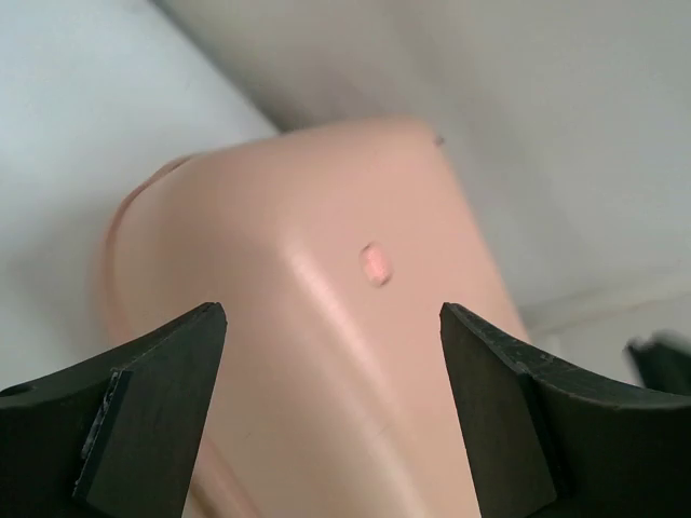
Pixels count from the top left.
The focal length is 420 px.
[request] Of the two, the surface at column 48, row 394 and the surface at column 622, row 346, which one is farther back?
[reply] The surface at column 622, row 346.
[request] How far off is the surface at column 69, row 501 from the surface at column 48, row 394? (in m)
[reply] Around 0.019 m.
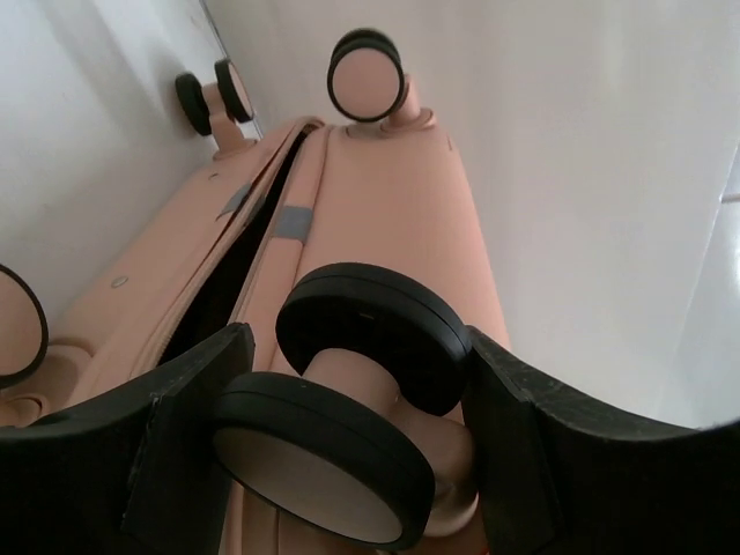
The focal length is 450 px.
[request] Of the two, the surface at column 505, row 248 and the surface at column 577, row 352, which one is farther back?
[reply] The surface at column 577, row 352.
[request] How far off is the surface at column 145, row 177 from the surface at column 666, row 138? (in m)
[reply] Around 0.556 m.
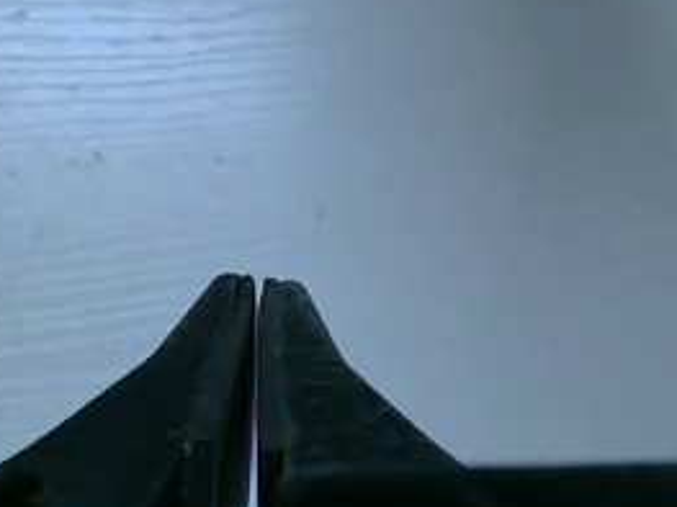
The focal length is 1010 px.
[request] Of the two, the surface at column 379, row 382 and the surface at column 595, row 178, which one is farther back?
[reply] The surface at column 595, row 178.
[request] How far off is the surface at column 595, row 178 from the surface at column 1, row 150? (in m)
[reply] Around 0.201 m.
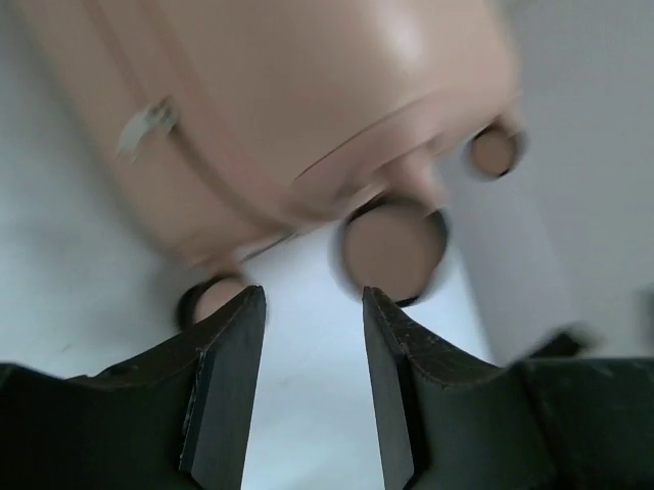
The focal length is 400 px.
[request] Of the two, the surface at column 362, row 423 and the surface at column 627, row 142, which one is farther back?
[reply] The surface at column 627, row 142.
[request] How far off is the surface at column 282, row 263 from the surface at column 545, row 233? (in m)
[reply] Around 0.535 m.
